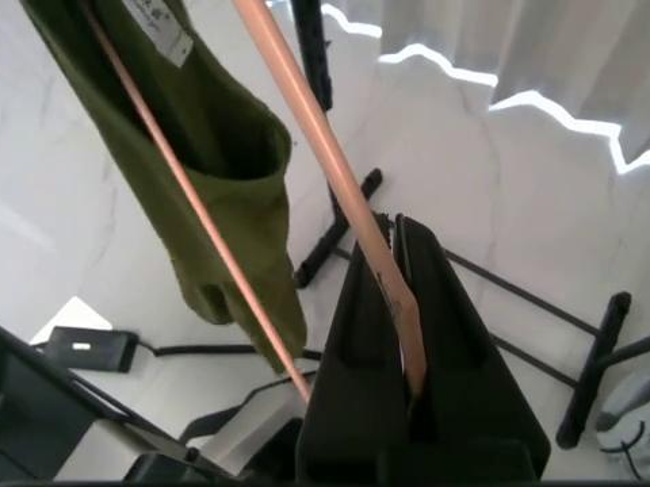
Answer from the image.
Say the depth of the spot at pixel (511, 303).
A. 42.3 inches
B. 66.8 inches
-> A.
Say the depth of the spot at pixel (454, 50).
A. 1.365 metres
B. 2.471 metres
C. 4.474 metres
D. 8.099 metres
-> A.
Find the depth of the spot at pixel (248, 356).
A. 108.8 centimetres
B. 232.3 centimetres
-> A.
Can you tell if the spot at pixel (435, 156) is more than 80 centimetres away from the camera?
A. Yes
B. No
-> A.
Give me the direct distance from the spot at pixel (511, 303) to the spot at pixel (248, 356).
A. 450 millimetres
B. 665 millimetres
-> B.
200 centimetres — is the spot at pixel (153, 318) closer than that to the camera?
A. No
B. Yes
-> B.
